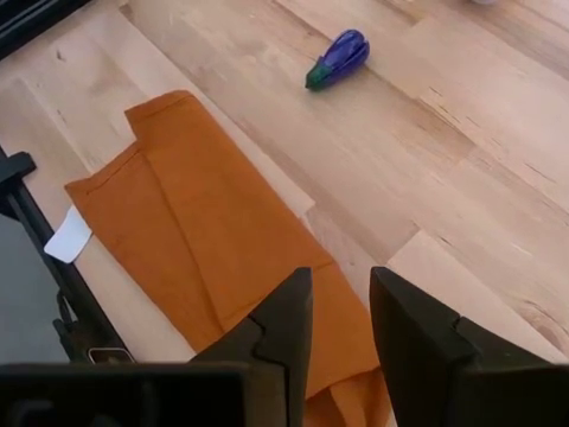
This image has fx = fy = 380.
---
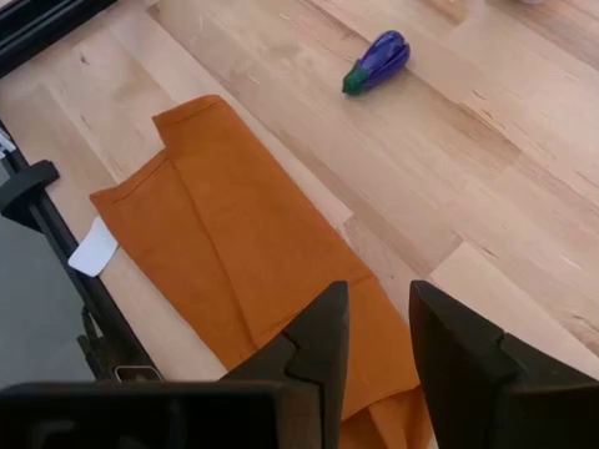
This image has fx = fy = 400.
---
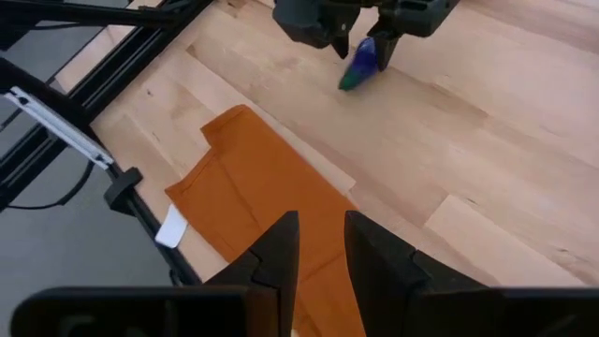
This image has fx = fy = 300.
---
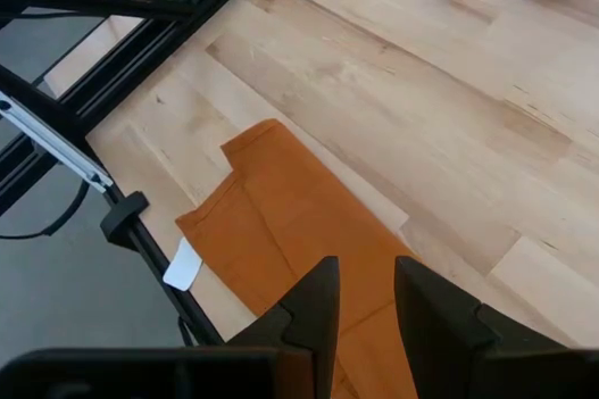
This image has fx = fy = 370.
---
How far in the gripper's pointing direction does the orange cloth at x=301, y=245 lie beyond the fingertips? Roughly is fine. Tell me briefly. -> Approximately 210 millimetres.
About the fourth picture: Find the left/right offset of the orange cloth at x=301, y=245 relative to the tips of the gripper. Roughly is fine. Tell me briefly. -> My estimate is 44 millimetres to the left.
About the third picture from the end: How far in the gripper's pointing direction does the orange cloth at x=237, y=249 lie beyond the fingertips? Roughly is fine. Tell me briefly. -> 210 millimetres ahead.
